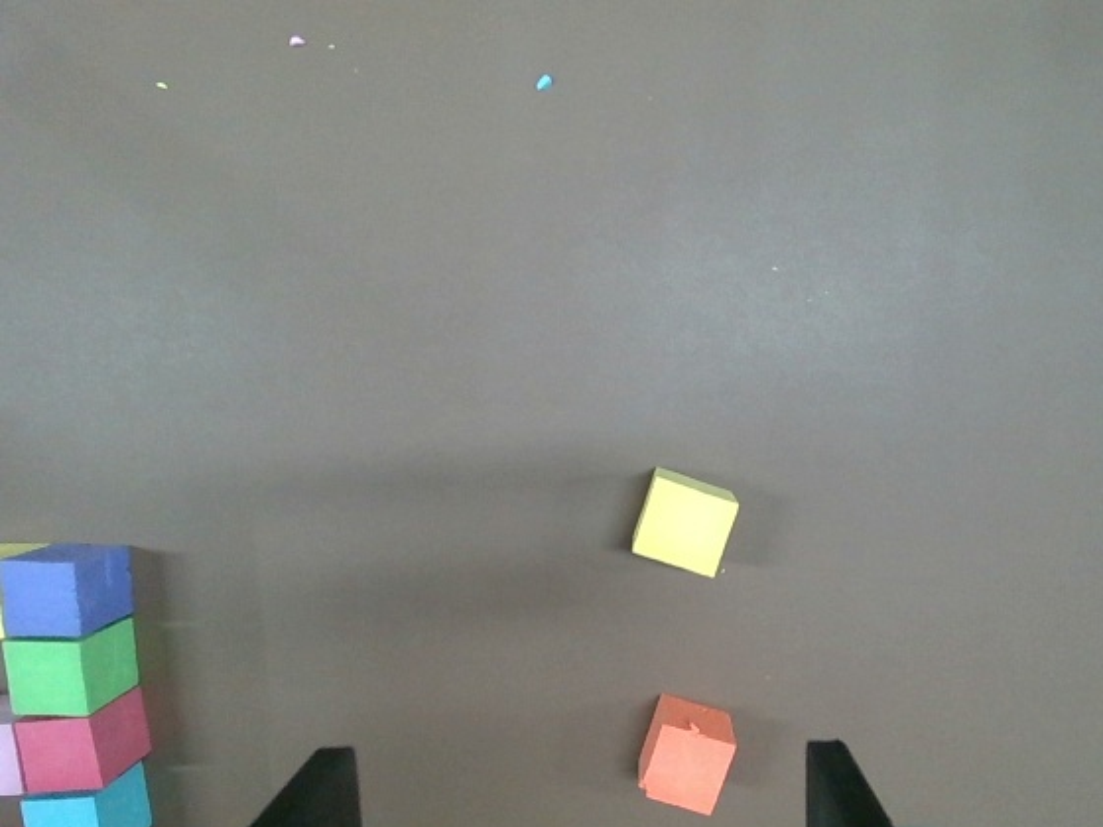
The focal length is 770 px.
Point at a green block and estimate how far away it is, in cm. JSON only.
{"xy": [60, 678], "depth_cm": 56.9}
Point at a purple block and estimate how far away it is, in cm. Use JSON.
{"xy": [60, 589], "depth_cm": 56.1}
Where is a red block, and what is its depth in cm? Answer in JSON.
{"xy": [85, 753], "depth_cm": 58.1}
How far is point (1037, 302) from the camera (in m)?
0.578
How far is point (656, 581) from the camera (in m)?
0.616
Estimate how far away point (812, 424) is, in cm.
59.5
